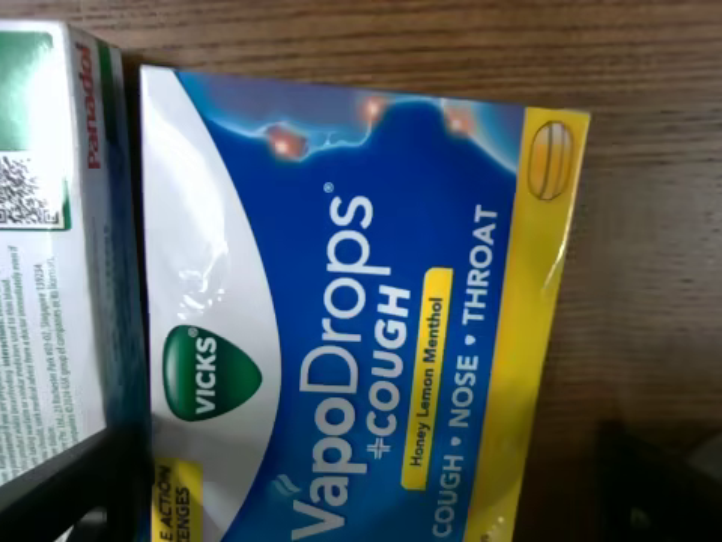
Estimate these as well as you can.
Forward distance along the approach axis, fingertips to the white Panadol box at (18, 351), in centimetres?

About 0.7 cm

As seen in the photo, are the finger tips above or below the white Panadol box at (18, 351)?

Below

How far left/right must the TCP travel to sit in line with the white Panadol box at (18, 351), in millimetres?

Left by 68 mm

